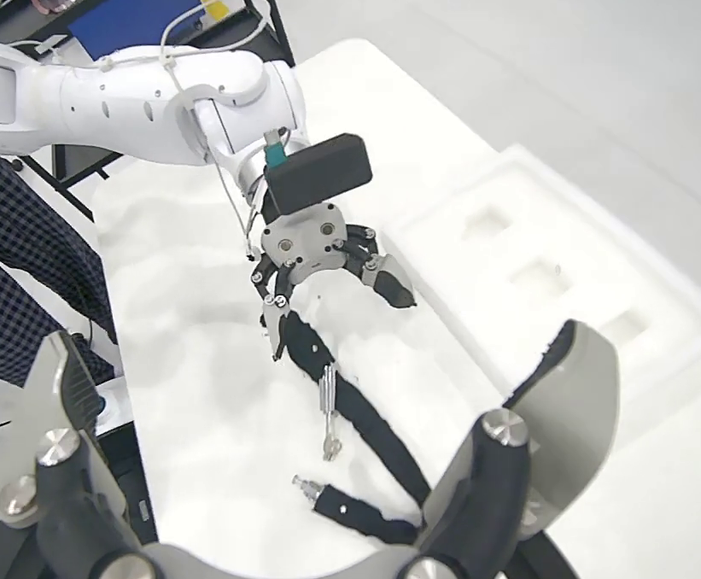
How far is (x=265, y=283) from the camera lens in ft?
1.17

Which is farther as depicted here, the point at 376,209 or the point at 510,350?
the point at 376,209

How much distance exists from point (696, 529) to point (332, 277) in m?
0.44

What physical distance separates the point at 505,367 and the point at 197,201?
0.52 metres

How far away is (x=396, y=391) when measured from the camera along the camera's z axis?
1.514 ft

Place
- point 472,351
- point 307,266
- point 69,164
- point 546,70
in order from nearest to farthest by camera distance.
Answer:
point 307,266, point 472,351, point 69,164, point 546,70

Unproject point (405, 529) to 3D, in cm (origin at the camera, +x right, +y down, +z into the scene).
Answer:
(5.3, 23.1, 39.2)

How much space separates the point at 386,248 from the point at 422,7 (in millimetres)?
1628

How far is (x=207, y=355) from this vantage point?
20.56 inches

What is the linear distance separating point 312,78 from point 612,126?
1.02 m

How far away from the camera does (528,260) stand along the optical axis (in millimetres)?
473

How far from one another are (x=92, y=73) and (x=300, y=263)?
286 millimetres

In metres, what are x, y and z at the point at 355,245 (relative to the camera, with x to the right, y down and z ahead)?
(0.001, -0.039, 0.361)

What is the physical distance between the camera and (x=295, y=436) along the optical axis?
1.493 ft

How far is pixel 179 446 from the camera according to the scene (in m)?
0.47

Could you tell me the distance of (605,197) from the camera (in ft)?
3.91

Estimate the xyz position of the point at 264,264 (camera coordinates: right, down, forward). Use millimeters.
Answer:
(-78, -23, 352)

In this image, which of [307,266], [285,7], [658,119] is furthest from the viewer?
[285,7]

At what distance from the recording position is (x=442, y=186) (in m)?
0.53

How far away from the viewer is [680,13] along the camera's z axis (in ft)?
4.81

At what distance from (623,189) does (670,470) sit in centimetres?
102.7

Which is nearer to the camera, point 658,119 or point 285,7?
point 658,119

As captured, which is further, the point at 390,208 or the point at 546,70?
the point at 546,70
